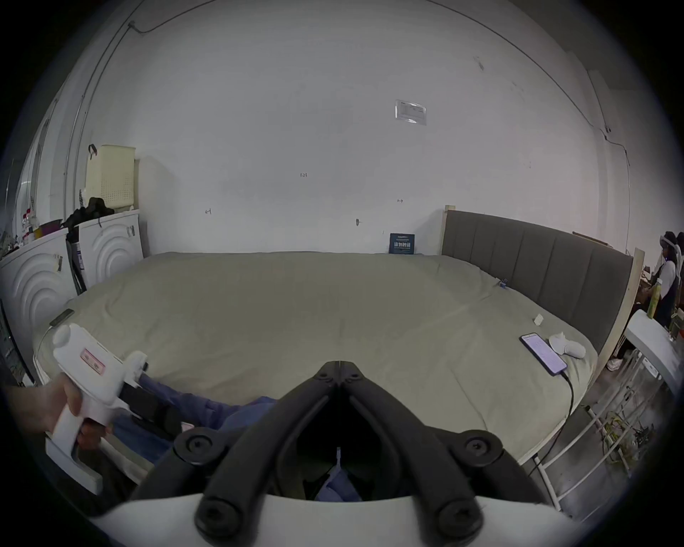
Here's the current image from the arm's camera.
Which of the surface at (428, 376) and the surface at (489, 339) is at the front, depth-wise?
The surface at (428, 376)
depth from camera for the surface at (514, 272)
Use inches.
24.9 in
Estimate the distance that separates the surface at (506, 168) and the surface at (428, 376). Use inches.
73.2 in
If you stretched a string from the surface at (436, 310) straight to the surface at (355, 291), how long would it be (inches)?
10.6 in
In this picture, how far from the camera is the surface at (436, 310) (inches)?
21.6 in
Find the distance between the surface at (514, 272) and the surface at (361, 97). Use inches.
51.4 in
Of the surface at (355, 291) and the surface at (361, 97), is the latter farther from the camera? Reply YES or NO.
YES
